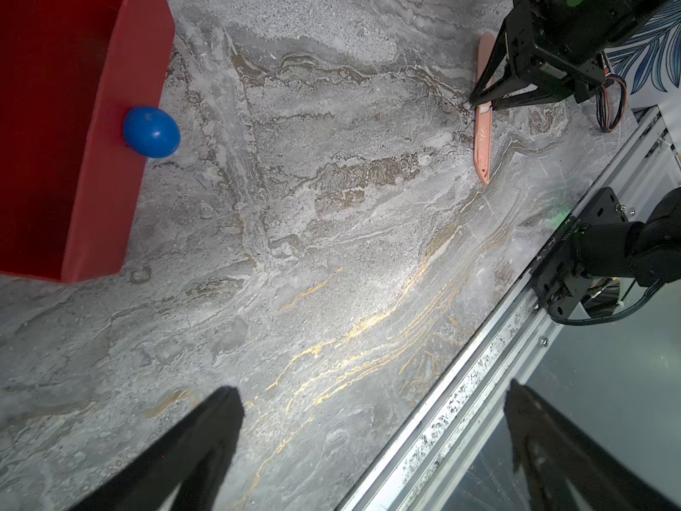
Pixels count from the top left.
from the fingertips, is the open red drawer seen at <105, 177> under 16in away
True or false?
true
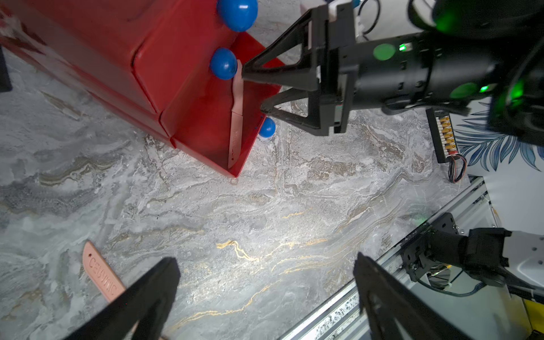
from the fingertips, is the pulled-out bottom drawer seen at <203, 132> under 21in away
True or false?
true
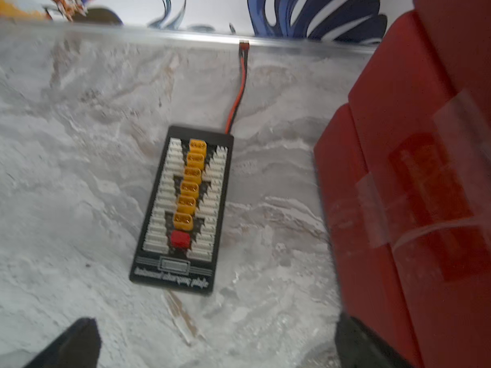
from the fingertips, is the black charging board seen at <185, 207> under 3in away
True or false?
false
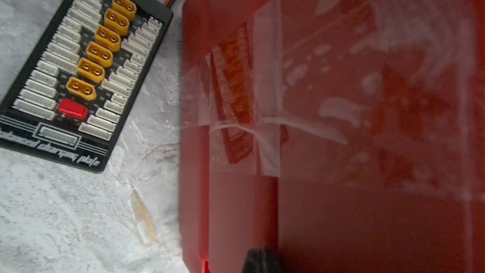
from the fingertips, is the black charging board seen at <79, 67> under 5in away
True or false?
false
